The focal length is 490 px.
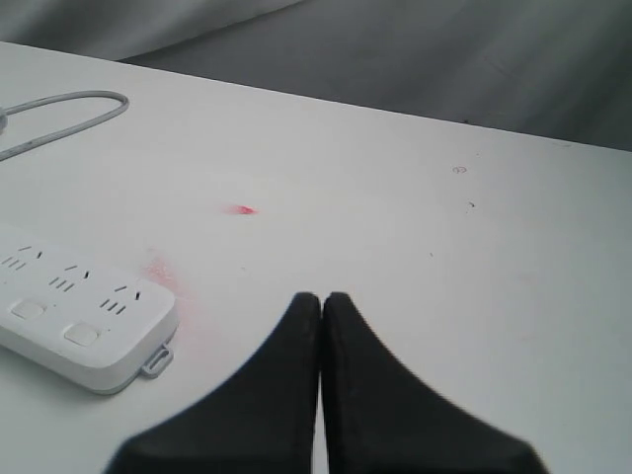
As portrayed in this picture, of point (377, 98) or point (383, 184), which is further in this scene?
point (377, 98)

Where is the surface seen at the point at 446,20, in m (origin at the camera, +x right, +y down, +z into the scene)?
(0.233, -0.349, 0.869)

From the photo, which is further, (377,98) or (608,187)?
(377,98)

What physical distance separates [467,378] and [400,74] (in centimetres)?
72.6

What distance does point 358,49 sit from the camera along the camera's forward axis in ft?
3.023

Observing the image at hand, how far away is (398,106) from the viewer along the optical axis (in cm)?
95.8

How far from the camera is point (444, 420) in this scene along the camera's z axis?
2.51 inches

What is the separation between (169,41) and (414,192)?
700 mm

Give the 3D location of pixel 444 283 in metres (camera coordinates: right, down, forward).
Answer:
(0.102, 0.052, 0.384)

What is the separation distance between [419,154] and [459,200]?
0.325 ft

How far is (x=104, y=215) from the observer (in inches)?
16.15

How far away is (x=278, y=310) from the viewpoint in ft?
1.106

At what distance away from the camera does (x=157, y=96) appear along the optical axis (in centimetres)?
63.9

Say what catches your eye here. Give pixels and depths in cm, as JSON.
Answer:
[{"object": "power strip", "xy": [79, 326], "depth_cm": 27.3}]

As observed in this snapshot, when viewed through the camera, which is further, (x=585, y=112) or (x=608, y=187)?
(x=585, y=112)

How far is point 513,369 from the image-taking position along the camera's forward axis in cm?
32.0

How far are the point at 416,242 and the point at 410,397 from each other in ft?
1.189

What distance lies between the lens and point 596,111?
0.900 meters
